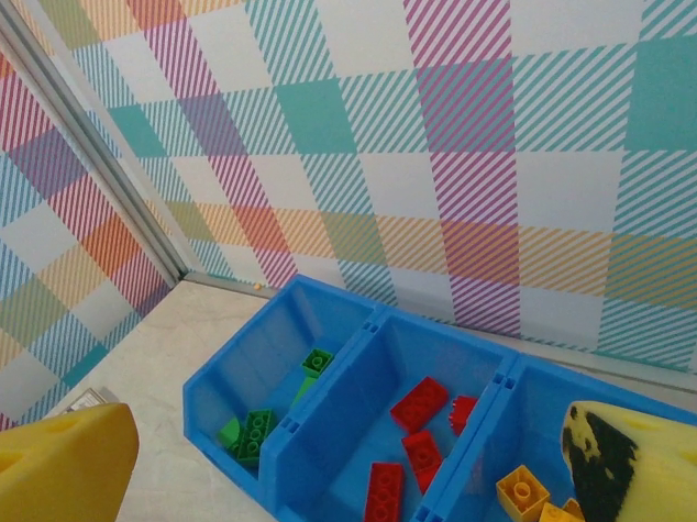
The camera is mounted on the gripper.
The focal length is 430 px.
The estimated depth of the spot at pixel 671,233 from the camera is 39.4 centimeters.
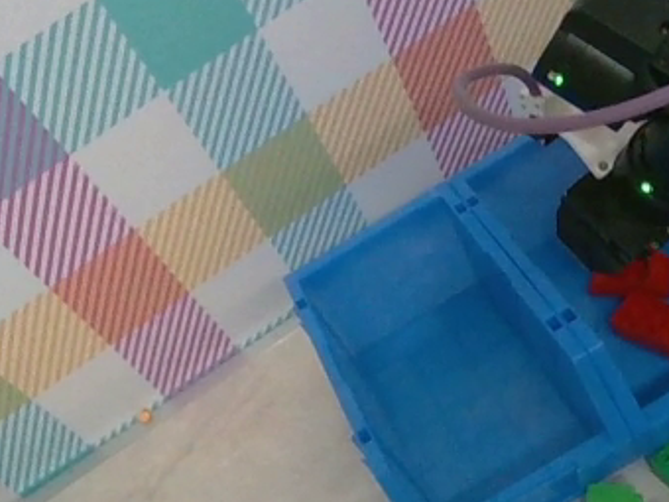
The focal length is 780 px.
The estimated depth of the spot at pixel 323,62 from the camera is 64.4 centimeters.
